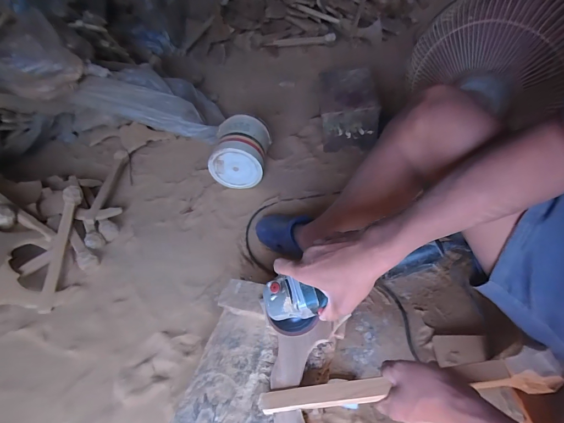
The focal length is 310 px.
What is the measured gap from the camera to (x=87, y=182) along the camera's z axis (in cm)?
109.6

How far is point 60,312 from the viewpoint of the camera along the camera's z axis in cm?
78.2

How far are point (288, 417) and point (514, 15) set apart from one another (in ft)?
2.226

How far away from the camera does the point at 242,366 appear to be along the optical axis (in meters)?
0.499

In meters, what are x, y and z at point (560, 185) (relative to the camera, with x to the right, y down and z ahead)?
(0.289, -0.027, 0.321)

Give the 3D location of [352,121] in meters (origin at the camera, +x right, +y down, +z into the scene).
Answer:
(0.239, -0.306, 1.047)

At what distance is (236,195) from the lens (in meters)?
1.050

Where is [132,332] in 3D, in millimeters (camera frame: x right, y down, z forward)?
(-354, 287, 734)

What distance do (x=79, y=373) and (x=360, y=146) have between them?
3.415 ft

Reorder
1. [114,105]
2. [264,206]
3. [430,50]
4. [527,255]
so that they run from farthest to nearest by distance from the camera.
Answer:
[114,105] > [264,206] > [430,50] > [527,255]

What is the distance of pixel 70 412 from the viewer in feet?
2.034

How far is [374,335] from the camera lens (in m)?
0.669

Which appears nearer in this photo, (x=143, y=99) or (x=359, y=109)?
(x=359, y=109)

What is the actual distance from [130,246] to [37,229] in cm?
23.1

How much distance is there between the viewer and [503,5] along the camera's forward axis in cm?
48.2

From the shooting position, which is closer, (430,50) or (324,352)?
(324,352)

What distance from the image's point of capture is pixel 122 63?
3.988 feet

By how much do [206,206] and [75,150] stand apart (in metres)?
0.659

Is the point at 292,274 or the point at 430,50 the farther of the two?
the point at 430,50

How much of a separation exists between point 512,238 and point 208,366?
0.474m

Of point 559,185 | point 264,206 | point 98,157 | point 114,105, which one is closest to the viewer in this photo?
point 559,185

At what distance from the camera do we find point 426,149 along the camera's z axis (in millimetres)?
420

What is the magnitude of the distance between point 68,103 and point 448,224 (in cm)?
128.5
